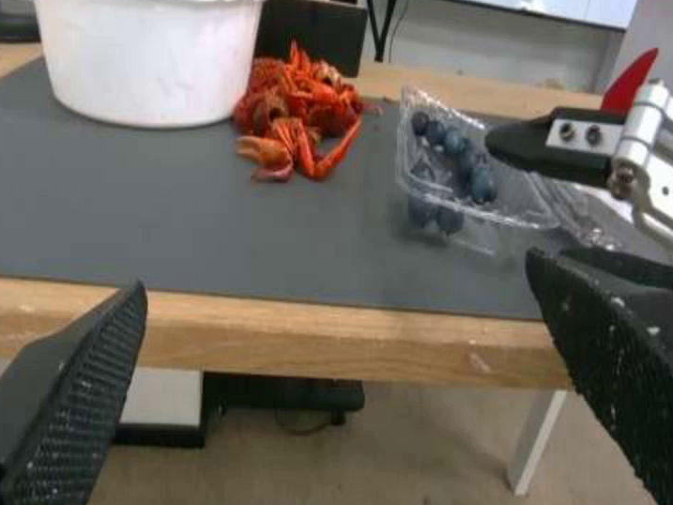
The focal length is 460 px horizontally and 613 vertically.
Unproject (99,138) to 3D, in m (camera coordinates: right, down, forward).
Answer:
(-0.197, -0.071, 0.361)

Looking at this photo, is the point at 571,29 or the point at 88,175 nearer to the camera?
the point at 88,175

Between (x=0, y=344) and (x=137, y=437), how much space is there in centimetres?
101.0

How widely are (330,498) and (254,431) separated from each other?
244 mm

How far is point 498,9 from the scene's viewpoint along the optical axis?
260.1 cm

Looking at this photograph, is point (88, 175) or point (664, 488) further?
point (88, 175)

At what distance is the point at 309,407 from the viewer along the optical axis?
4.096 ft

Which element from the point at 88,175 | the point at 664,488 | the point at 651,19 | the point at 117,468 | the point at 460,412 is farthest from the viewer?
the point at 460,412

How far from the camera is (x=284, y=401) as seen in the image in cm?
123.1

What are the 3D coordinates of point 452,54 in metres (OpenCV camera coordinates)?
(0.694, -0.891, 2.784)

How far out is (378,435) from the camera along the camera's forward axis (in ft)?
4.250

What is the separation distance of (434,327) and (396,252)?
0.060 metres

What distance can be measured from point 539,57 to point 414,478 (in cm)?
233.5

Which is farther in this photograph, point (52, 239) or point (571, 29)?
point (571, 29)

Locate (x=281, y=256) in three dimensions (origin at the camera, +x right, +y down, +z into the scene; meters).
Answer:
(-0.034, 0.002, 0.276)

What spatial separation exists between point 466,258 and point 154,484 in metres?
0.990

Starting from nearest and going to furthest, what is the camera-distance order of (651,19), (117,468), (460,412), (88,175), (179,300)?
(179,300) → (88,175) → (651,19) → (117,468) → (460,412)

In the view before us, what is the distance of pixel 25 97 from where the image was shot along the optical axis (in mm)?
409

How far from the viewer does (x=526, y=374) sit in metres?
0.258

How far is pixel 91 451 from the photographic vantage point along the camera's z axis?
8.4 centimetres

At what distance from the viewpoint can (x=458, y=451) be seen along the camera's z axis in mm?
1317

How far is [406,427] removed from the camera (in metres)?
1.341
